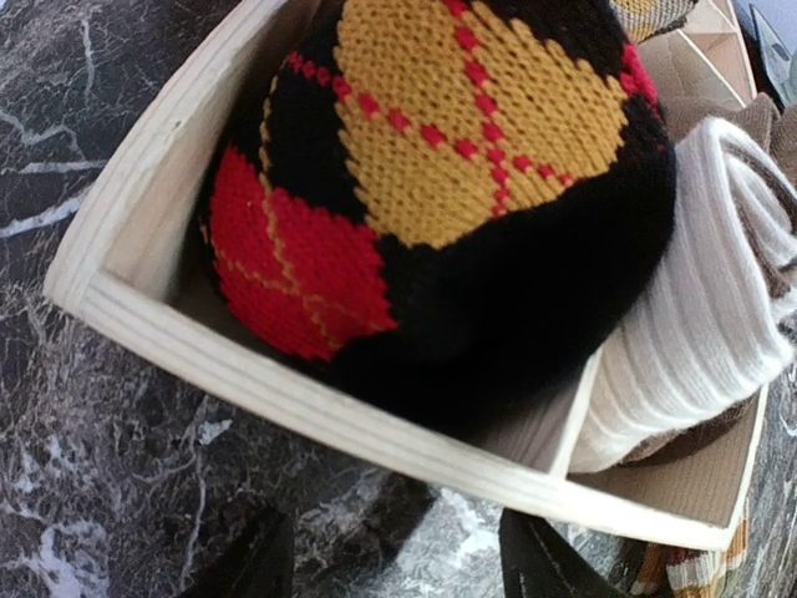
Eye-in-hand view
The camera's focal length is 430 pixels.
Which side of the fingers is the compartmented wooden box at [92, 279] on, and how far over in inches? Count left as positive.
1.5
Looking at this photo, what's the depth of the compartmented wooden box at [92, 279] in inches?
1.7
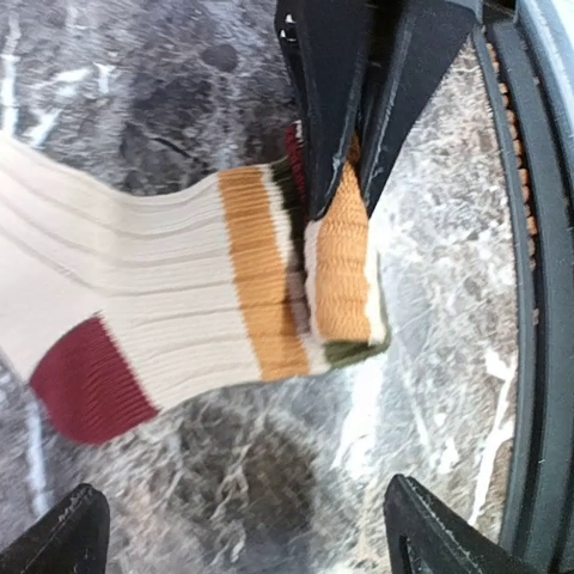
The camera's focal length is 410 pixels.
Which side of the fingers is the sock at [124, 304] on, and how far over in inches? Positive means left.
1.7
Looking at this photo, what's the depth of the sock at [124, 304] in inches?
5.5
